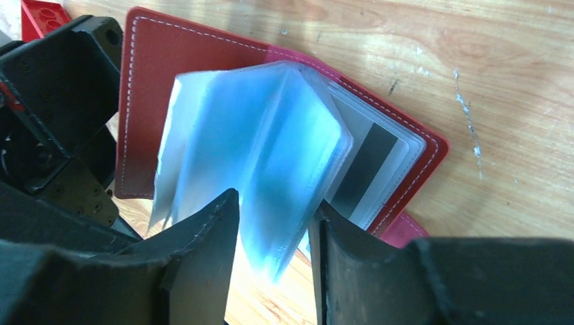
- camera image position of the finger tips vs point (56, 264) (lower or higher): higher
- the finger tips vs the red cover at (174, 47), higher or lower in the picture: lower
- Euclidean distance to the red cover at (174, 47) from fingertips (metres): 0.083
